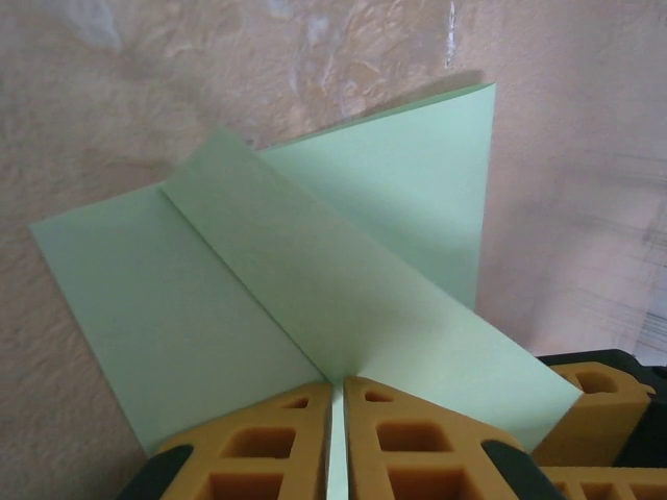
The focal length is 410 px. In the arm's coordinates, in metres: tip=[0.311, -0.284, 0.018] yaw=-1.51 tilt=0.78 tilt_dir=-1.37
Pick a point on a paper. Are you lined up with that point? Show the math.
Paper: at (357, 309)
Going straight down, the gripper lands at: (330, 394)
Offset right in the image: about -0.001 m
Offset up in the image: about 0.026 m
Image right, in the arm's axes = (cos(yaw), sin(yaw)) = (cos(-1.51), sin(-1.51)) = (0.061, -0.998)
Image up, in the arm's axes = (-sin(yaw), cos(yaw)) = (0.998, 0.061)
Move = offset right * image right + offset up * image up = -0.001 * (0.061, -0.998) + 0.026 * (0.998, 0.061) = (0.026, 0.003) m
Goal = tip + move = (0.311, -0.284) + (0.026, 0.003) = (0.337, -0.281) m
Length of the move = sqrt(0.026^2 + 0.003^2) = 0.026 m
Lined up (within 0.02 m)? 0.026 >= 0.02, so no
